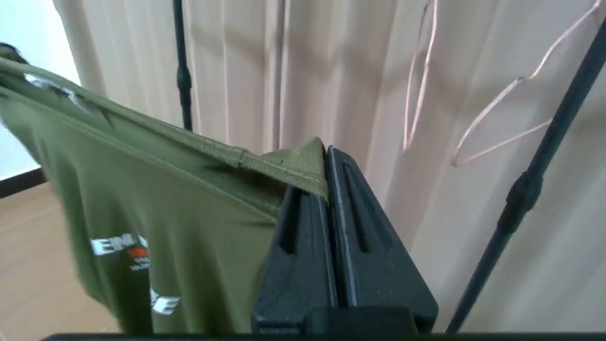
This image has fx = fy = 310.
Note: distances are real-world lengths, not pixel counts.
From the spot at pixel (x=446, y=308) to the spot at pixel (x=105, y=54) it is 1495 millimeters.
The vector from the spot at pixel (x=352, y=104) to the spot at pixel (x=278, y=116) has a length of 239 millimeters.
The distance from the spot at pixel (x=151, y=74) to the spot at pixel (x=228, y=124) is 348 millimeters.
